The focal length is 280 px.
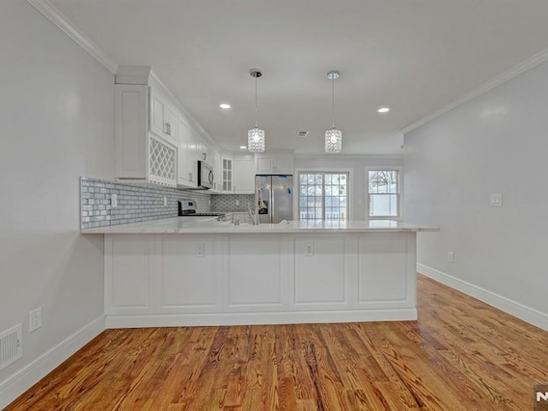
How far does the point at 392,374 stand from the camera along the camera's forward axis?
1.75 meters

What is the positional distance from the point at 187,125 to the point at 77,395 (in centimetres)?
312

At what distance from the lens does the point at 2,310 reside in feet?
5.21

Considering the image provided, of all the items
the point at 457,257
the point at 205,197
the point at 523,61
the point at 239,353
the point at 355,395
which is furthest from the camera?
the point at 205,197

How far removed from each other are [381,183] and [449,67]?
4.83m

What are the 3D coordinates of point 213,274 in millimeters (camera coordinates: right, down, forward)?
(-544, 629, 2568)

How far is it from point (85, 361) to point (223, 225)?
1.47 m

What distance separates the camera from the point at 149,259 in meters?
2.55

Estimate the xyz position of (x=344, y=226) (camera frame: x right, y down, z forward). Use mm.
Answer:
(669, 194, 2573)

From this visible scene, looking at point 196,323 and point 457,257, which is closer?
point 196,323

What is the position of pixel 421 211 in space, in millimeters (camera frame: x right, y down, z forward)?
(2351, 99, 4323)

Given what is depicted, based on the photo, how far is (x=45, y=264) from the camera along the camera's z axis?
1883 millimetres

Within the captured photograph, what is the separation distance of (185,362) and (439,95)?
3760mm

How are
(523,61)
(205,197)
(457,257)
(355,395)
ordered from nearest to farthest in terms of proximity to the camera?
(355,395), (523,61), (457,257), (205,197)

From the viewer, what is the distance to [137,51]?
239cm

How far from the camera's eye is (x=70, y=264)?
6.96 feet

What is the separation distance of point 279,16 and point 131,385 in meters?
2.57

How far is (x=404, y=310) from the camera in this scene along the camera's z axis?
2.60 metres

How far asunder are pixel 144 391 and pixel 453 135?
414 centimetres

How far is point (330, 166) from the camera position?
7.11 metres

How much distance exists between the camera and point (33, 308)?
1.79m

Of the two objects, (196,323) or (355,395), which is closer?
(355,395)

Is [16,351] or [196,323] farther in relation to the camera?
[196,323]
